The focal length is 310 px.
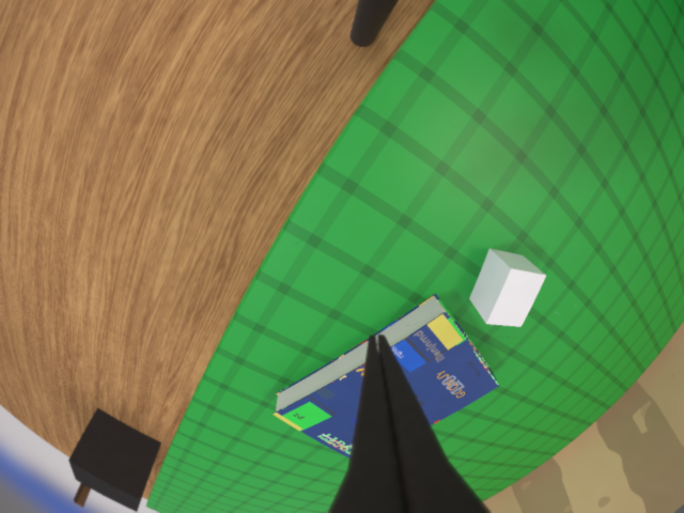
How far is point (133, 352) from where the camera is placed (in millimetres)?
1474

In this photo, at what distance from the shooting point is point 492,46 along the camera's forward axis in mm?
169

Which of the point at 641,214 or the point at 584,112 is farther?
the point at 641,214

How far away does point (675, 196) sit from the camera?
21.6 centimetres

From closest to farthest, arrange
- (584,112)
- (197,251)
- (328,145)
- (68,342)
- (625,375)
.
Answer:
(584,112) → (625,375) → (328,145) → (197,251) → (68,342)

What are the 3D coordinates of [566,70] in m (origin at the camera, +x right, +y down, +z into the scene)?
(0.179, -0.148, 0.172)

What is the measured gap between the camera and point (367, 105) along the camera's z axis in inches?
7.40

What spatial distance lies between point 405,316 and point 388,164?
127 mm

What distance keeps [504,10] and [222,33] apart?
1.10 metres

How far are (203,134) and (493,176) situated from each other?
1.11m

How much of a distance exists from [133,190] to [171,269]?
393mm

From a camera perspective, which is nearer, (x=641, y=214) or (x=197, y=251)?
(x=641, y=214)

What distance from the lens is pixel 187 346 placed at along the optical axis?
1.45 m

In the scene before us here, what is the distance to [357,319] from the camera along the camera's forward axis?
258 millimetres

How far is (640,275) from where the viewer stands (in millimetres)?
259

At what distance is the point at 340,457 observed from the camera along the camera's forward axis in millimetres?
357

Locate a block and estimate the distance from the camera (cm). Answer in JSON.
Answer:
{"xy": [506, 288], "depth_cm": 20.8}

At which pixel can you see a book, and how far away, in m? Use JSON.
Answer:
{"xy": [422, 360], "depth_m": 0.246}

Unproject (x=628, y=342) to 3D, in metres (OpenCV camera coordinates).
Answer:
(0.419, 0.126, 0.308)
